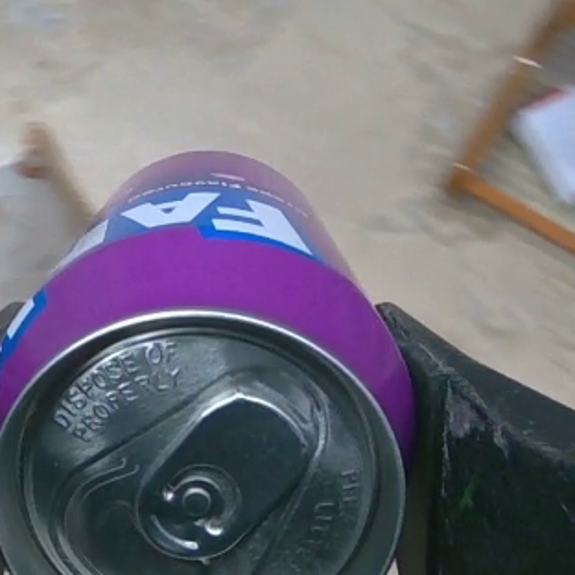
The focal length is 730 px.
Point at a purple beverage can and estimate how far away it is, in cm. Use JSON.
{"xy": [198, 415], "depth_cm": 9.1}
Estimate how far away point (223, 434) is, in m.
0.091
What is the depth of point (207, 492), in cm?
9.3
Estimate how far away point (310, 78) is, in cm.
52.7
